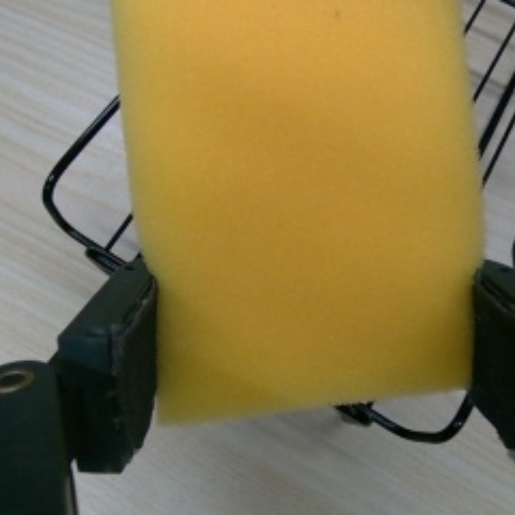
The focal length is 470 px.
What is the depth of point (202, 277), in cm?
9.0
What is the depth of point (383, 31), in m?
0.09
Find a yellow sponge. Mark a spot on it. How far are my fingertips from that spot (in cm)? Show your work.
Where the fingertips would meet: at (308, 284), depth ≈ 11.2 cm
Yellow sponge: at (297, 108), depth ≈ 8.7 cm
Forward = object depth - fingertip depth = 8.7 - 11.2 = -2.5 cm
Right of the fingertips ≈ -0.4 cm
Down from the fingertips ≈ -3.4 cm
Straight-line distance = √(forward² + right² + down²) = √((-2.5)² + (-0.4)² + (-3.4)²) = 4.2 cm
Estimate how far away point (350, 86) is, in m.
0.09
